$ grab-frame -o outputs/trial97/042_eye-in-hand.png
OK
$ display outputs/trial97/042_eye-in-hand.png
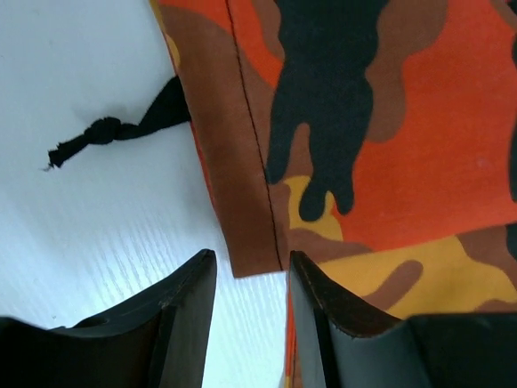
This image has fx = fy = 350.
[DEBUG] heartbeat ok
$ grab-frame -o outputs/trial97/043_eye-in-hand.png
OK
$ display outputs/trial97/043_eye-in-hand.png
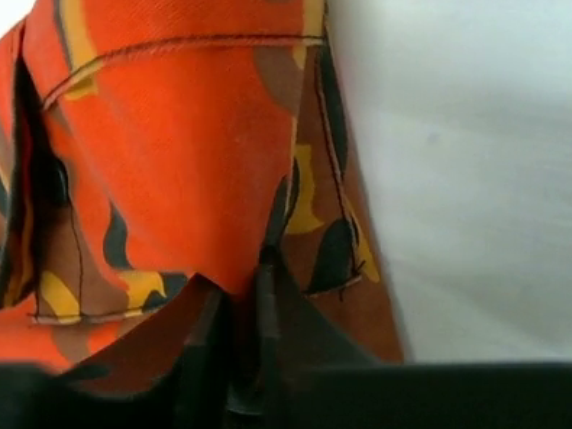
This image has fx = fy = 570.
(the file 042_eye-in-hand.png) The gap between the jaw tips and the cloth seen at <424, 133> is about nine centimetres.
